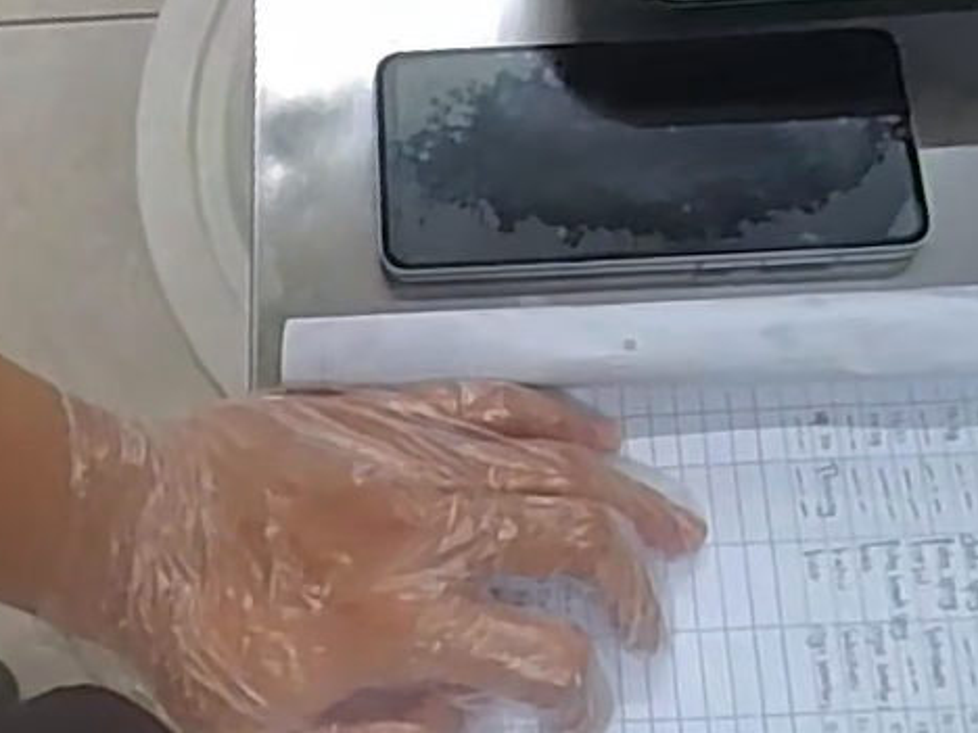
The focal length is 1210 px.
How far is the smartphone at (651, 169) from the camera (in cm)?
37.7
